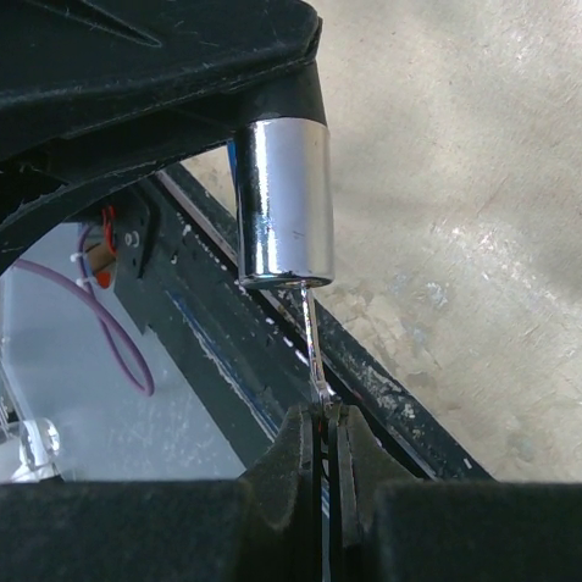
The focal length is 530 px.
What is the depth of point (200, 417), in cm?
41.0
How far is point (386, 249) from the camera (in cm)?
26.2
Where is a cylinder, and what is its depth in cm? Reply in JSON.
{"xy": [284, 200], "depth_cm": 12.7}
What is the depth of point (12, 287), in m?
0.76
